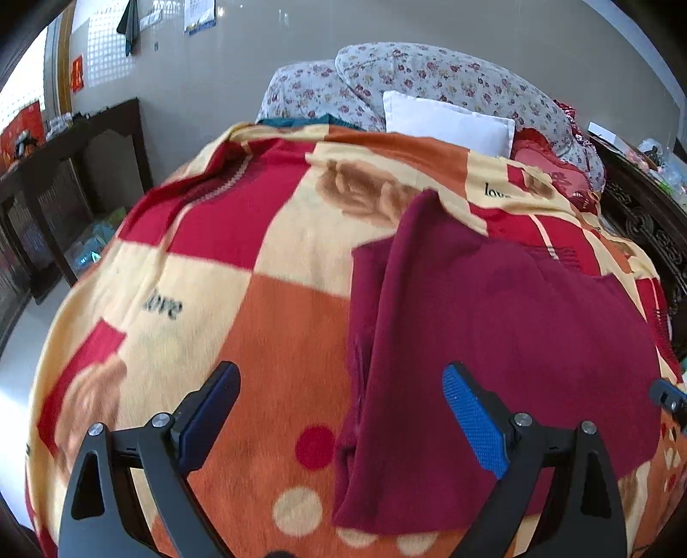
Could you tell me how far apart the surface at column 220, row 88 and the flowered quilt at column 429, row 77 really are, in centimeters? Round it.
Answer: 93cm
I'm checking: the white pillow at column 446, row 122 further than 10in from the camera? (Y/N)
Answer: Y
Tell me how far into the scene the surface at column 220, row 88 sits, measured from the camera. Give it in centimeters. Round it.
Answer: 87cm
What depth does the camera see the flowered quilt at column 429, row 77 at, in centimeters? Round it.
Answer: 57cm
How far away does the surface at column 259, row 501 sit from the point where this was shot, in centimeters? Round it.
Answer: 12cm
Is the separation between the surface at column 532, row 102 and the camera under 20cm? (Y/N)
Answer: N
